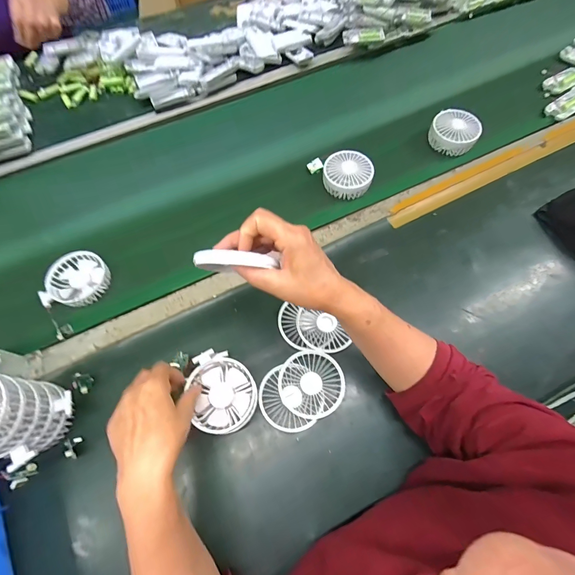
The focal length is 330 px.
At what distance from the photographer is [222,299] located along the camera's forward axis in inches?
20.37

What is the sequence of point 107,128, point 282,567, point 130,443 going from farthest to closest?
1. point 107,128
2. point 282,567
3. point 130,443

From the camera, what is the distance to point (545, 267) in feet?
1.698

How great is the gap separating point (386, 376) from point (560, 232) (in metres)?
0.404

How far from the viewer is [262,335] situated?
1.606ft

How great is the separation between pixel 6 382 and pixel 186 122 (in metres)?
0.550

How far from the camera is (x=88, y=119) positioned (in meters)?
0.698

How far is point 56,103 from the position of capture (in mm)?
713

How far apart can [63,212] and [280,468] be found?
0.695 m

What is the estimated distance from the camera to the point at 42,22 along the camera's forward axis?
0.639m

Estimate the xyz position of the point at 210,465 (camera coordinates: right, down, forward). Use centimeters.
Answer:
(-10.2, 23.6, 43.1)

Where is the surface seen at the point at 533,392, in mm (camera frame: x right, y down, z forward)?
(352, 150, 467)

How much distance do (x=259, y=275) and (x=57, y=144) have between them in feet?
2.068

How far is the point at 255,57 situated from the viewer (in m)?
0.723

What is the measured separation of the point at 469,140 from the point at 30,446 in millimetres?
811

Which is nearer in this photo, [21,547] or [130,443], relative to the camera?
[130,443]

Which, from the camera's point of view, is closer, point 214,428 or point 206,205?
point 214,428

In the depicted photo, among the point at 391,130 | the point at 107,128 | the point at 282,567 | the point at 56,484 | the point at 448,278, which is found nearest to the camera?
the point at 282,567

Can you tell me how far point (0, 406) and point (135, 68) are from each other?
2.300ft

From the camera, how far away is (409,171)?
0.624 m

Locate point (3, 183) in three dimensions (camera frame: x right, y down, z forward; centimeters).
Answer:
(-57.8, -21.1, 66.3)

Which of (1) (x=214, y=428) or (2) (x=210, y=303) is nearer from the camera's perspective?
(1) (x=214, y=428)

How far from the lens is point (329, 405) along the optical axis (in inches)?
17.18
